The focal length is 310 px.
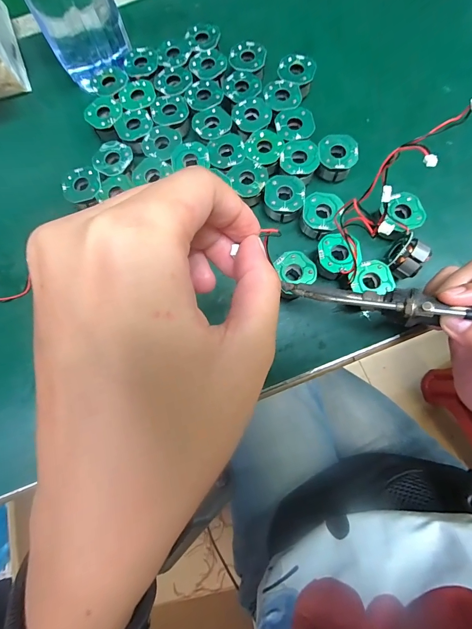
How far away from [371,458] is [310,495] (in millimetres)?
86

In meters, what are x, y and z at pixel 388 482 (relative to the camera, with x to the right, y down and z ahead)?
(0.176, 0.194, 0.352)

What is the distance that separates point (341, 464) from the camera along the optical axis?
1.226 ft

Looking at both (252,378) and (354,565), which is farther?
(354,565)

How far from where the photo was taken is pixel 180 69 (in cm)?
26.3

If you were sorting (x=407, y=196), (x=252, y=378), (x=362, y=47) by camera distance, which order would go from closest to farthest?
1. (x=252, y=378)
2. (x=407, y=196)
3. (x=362, y=47)

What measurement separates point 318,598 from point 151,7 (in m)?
0.521

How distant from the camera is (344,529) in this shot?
21.9 cm

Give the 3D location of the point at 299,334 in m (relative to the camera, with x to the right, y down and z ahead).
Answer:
(0.047, 0.015, 0.229)

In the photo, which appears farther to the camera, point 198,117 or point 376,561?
point 198,117

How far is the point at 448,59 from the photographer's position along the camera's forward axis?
281 mm

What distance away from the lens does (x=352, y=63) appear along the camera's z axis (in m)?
0.283

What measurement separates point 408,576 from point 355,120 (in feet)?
1.116

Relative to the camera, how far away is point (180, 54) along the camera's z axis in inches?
10.45

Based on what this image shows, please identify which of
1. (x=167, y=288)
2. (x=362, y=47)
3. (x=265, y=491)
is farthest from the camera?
(x=265, y=491)

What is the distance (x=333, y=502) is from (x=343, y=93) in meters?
0.429

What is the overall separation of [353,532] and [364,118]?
33.2cm

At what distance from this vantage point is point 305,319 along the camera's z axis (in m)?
0.231

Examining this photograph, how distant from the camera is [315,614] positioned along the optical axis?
19.3 centimetres

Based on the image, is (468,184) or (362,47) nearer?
(468,184)

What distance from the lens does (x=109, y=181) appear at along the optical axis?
241 millimetres

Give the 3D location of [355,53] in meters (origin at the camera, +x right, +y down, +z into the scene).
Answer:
(0.112, -0.245, 0.286)

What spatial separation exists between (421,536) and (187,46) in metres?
0.418
